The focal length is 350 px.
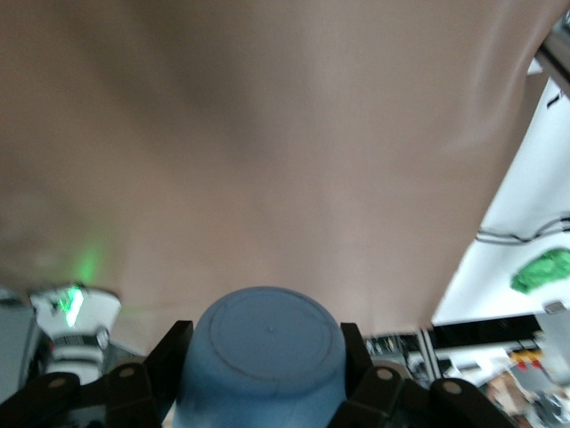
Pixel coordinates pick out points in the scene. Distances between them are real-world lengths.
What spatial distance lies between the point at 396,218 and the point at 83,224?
629 mm

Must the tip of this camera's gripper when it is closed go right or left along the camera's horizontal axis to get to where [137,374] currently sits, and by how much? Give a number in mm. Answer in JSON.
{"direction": "left", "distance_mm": 38}

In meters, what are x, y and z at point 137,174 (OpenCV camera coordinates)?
(-0.245, -0.071, 0.562)

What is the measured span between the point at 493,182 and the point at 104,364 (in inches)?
40.54

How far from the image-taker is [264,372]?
132 millimetres

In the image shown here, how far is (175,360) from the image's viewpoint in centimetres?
13.3

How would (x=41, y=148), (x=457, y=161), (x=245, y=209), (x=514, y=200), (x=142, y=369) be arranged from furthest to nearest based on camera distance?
(x=514, y=200)
(x=245, y=209)
(x=457, y=161)
(x=41, y=148)
(x=142, y=369)

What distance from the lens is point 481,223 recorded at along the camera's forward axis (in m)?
0.767

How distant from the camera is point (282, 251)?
0.802 metres

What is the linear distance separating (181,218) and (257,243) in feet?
0.597

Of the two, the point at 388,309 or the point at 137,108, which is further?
the point at 388,309

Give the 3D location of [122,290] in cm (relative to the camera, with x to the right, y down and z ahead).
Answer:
(-44.4, 19.4, 92.2)

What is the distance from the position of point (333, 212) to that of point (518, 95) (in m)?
0.352

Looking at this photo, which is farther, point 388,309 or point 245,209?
point 388,309

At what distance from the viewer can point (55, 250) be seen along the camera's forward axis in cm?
73.6

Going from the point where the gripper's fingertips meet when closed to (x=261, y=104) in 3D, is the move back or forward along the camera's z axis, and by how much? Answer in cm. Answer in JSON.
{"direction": "forward", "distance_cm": 30.5}

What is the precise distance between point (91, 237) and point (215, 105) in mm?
435

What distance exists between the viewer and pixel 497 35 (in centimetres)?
40.9

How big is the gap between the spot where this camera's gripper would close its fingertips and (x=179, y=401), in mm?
46

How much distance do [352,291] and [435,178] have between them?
1.653 feet

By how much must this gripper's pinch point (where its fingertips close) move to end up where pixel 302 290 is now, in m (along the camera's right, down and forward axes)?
(0.053, 0.147, 0.835)

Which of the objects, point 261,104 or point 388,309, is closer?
point 261,104

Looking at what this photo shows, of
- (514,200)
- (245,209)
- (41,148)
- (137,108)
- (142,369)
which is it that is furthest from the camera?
(514,200)

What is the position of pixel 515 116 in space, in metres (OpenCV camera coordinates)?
(0.343, -0.153, 0.516)

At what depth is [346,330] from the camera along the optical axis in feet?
0.482

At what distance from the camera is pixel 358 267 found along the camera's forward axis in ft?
2.973

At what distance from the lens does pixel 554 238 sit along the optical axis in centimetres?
85.8
